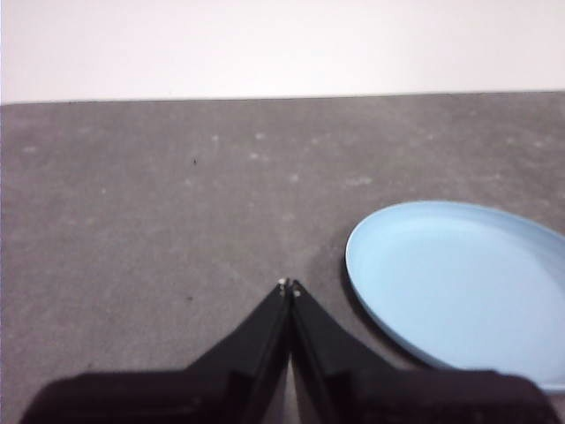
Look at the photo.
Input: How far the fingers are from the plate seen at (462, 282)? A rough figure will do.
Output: 24 cm
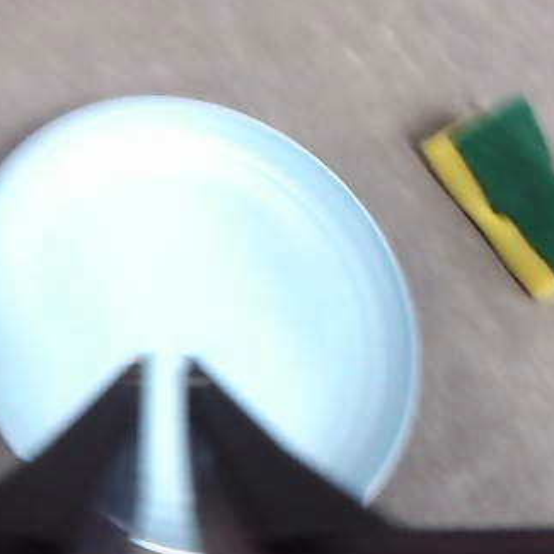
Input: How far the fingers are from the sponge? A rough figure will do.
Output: 34 cm
